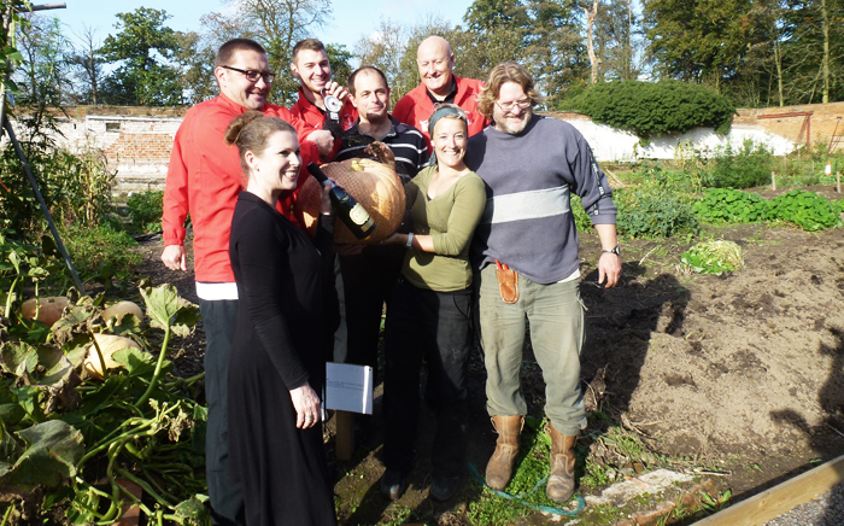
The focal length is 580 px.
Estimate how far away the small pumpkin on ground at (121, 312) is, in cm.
381.8
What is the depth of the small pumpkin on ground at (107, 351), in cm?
298.5
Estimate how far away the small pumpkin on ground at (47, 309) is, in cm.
353.6
